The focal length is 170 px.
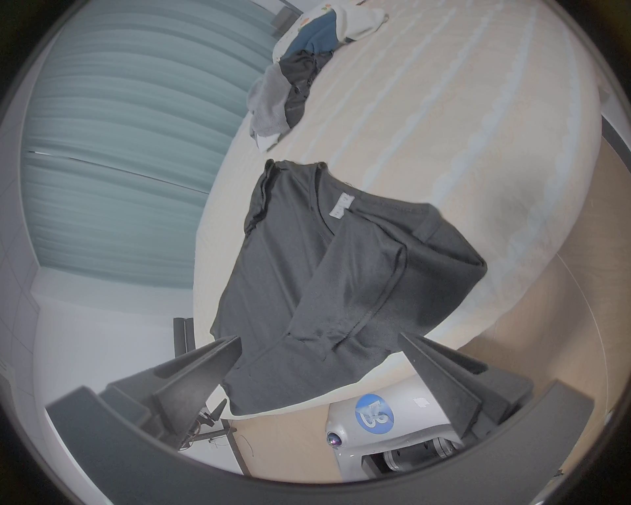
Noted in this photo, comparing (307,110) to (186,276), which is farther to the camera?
(186,276)

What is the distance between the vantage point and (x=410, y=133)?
149 millimetres

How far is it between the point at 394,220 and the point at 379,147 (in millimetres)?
99

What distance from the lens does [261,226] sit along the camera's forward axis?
0.344 m

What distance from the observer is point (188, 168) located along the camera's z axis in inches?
46.84

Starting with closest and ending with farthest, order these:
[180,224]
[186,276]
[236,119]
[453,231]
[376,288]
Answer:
[453,231] < [376,288] < [236,119] < [180,224] < [186,276]

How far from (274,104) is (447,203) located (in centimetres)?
40.5

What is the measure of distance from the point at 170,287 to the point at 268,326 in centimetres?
283.9

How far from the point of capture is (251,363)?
29.4cm

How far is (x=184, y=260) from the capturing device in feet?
6.199

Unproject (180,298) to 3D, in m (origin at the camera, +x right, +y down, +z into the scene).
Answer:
(-2.059, 0.698, 2.127)

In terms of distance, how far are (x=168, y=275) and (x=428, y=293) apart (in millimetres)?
2817

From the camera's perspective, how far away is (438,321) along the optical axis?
107 mm

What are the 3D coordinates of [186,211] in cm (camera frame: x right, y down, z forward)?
(-131.2, -42.4, 145.9)

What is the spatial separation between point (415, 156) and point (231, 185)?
0.768 m

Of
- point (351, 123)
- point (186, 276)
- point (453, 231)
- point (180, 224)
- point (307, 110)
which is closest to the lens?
point (453, 231)

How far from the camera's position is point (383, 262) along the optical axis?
14.6cm

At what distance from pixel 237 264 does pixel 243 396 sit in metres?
0.329

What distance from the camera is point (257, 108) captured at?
0.299 metres

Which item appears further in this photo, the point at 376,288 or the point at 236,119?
the point at 236,119

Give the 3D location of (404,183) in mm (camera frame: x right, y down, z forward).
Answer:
(88, -69, 150)

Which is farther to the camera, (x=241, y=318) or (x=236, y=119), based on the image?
(x=236, y=119)

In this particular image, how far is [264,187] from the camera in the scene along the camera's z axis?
1.066ft
